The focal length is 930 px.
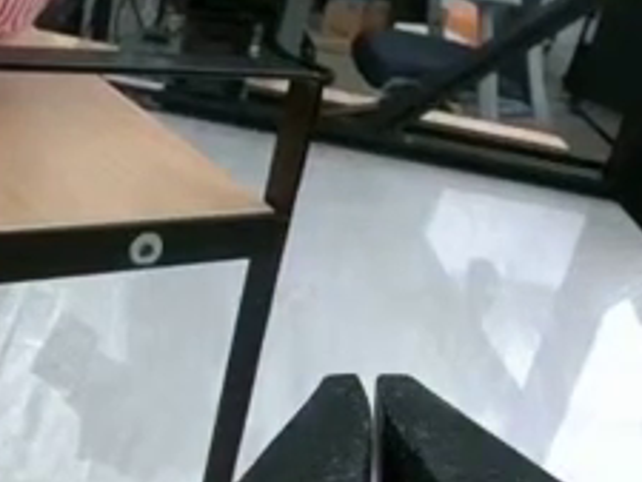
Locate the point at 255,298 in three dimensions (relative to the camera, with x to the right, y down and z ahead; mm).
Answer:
(-15, 13, 205)

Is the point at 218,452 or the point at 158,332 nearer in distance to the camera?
the point at 218,452

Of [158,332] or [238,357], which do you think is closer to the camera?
[238,357]

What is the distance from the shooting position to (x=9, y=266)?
165 mm

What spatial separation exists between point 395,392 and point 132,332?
333mm

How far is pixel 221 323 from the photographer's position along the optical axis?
443 millimetres

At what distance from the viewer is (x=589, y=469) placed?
0.40m

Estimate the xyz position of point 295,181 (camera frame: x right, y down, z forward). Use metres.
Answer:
(-0.006, -0.013, 0.200)

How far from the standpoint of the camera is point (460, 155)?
2.568ft

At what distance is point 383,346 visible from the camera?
1.499ft

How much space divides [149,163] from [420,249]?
38.6 cm

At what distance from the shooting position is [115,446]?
34.4cm

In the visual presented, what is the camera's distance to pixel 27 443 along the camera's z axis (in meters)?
0.34

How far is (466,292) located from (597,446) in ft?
0.46

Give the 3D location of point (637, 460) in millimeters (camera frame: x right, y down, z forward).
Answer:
(140, 98, 413)

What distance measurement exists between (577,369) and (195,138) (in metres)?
0.33

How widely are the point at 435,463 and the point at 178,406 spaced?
0.31 m

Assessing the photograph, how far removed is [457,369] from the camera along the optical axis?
0.45 meters

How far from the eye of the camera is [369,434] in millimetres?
87

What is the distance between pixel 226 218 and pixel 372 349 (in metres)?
0.27
